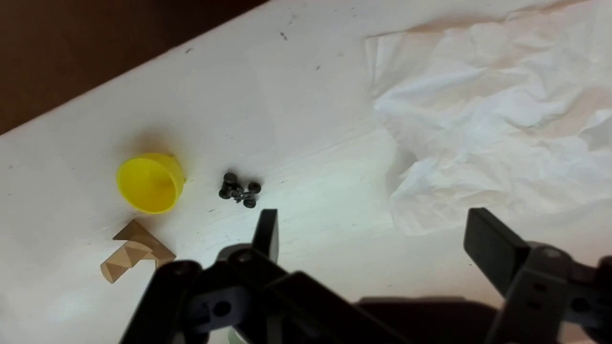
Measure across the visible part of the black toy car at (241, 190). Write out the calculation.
Real size ≈ 3.8 cm
Endpoints: (222, 183), (257, 196)
Apparent size = √((257 - 222)² + (196 - 183)²) = 37 px
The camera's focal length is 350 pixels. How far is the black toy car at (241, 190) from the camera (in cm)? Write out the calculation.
Distance from the camera = focal length × real size / apparent size = 350 × 3.8 / 37 = 35.9 cm
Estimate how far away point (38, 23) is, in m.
1.198
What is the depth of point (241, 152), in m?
0.345
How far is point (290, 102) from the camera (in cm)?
31.8
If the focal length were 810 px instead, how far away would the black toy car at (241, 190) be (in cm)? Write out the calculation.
Distance from the camera = focal length × real size / apparent size = 810 × 3.8 / 37 = 83.2 cm
